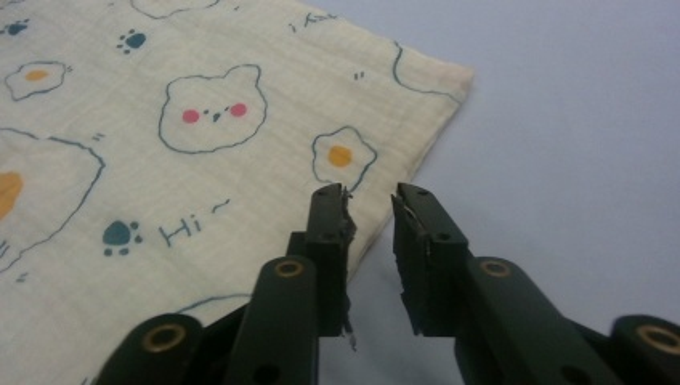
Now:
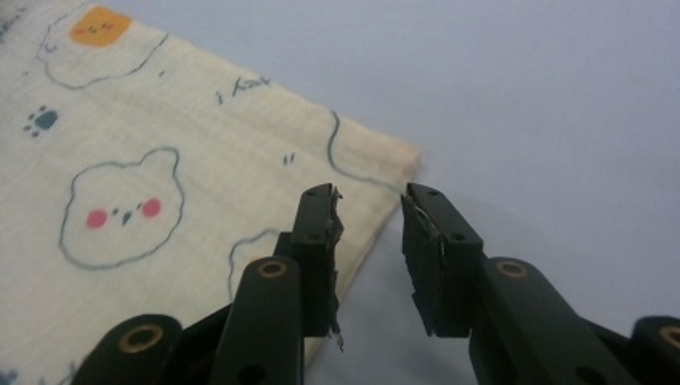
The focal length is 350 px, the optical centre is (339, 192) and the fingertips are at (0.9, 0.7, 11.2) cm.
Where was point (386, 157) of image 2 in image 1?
[445, 74]
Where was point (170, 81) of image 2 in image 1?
[246, 13]
